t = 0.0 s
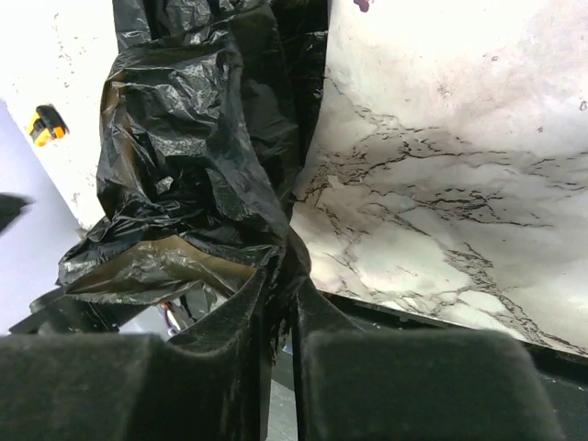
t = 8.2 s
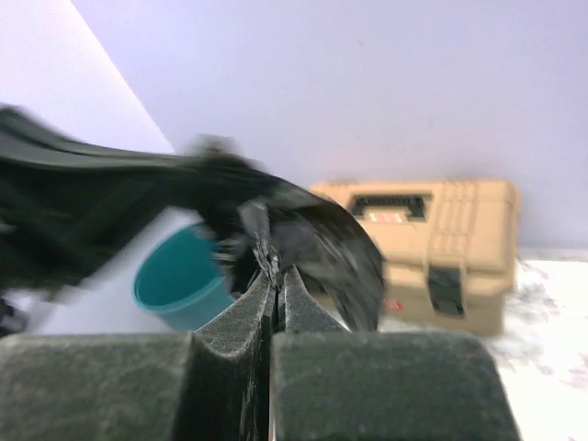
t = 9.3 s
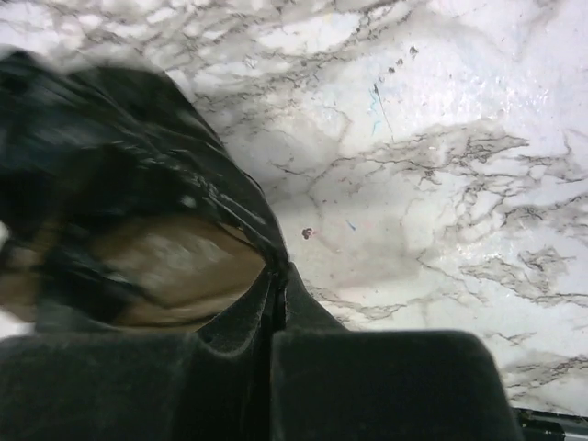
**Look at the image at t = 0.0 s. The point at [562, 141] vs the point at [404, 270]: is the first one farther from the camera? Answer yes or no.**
no

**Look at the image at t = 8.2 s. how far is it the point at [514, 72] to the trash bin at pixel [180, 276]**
76.3 centimeters

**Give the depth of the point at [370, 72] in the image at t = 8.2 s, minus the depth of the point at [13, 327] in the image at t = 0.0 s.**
25.3 centimeters

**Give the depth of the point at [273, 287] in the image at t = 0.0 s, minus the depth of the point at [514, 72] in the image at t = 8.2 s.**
-41.0 centimeters

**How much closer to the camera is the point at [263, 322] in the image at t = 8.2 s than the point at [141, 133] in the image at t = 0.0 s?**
5.4 centimeters

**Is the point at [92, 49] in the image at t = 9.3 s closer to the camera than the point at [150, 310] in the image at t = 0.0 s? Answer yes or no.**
yes

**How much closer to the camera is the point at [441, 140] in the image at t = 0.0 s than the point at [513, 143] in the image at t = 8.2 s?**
50.7 centimeters

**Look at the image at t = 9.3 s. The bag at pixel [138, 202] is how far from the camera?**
15.3 centimeters

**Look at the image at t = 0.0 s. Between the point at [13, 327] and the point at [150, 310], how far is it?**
21.4 centimeters

